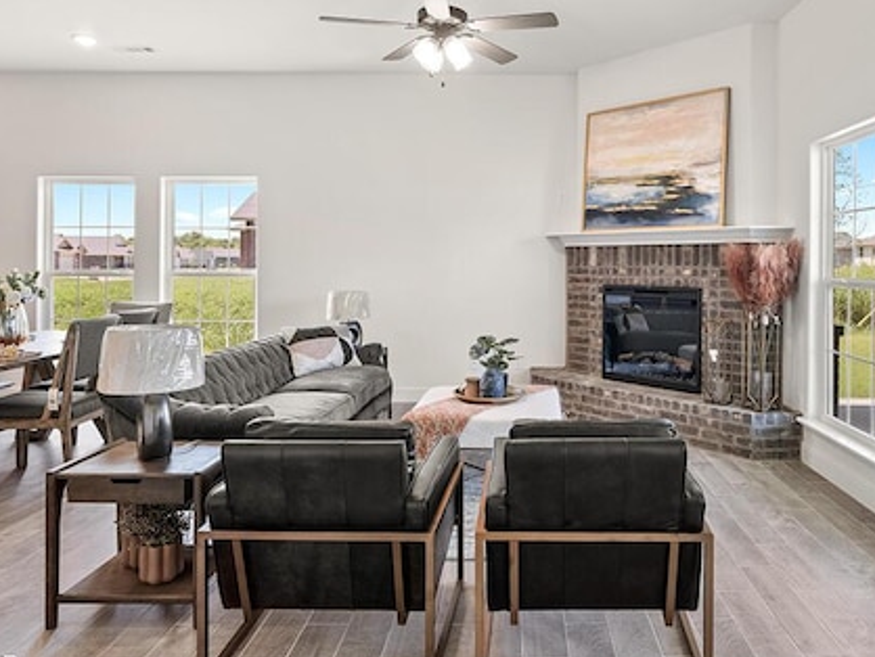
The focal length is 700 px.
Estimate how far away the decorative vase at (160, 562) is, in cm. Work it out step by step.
Endpoints: (136, 564), (184, 564)
Physical span: about 18.3 cm
Span in pixels = 184 - 136 = 48 px
Distance = focal length * physical span / span in pixels = 700 * 18.3 / 48 = 266.9 cm
